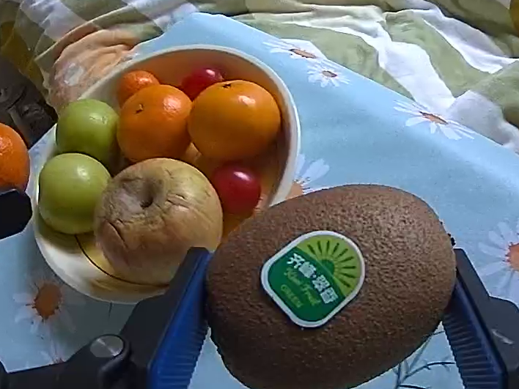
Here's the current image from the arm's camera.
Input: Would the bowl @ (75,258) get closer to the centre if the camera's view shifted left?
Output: Yes
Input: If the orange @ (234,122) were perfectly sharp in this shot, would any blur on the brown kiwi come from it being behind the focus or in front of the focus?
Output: In front of the focus
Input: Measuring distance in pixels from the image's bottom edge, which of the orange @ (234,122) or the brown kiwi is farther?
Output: The orange
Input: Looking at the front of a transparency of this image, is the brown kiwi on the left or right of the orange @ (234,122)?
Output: Right
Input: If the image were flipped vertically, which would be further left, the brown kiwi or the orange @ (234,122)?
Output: The orange
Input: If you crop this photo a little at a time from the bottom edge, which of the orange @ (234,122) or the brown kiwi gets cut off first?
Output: The brown kiwi
